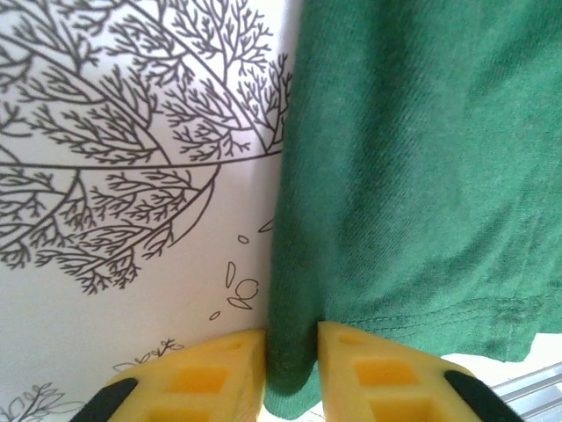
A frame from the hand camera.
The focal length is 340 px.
[request] If I'm looking through this camera, how far away is point (x=338, y=283)?
[reply] 8.7 cm
[request] distance from camera to point (x=126, y=323)?
[reply] 7.2 cm
[request] How much more depth does point (x=444, y=352) have than point (x=96, y=230)?
[reply] 6.3 cm
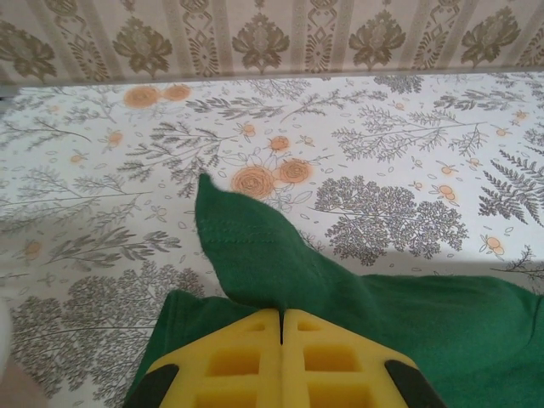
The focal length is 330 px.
[request] If I'm looking through this camera, how far away is point (x=481, y=382)?
[reply] 20.2 cm
[request] distance from camera to point (x=279, y=59)?
[reply] 41.6 cm
[request] How much more depth does point (x=107, y=46) have than point (x=160, y=300)?
[reply] 13.9 cm
